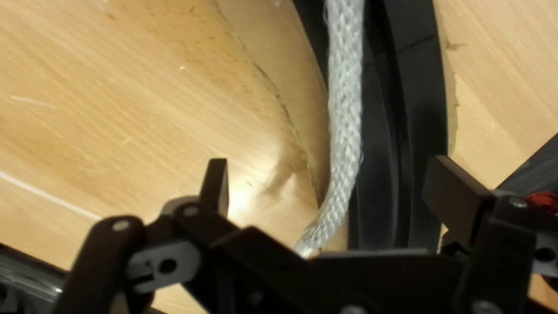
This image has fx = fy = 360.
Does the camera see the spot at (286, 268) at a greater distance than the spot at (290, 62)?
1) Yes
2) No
2
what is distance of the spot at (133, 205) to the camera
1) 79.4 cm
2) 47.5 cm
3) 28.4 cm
3
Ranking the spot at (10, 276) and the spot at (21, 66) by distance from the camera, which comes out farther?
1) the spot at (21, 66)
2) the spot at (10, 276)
2
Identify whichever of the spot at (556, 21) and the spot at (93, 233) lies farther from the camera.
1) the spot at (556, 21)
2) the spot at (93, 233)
1
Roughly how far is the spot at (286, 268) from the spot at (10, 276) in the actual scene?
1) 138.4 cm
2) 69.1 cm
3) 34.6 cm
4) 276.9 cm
3
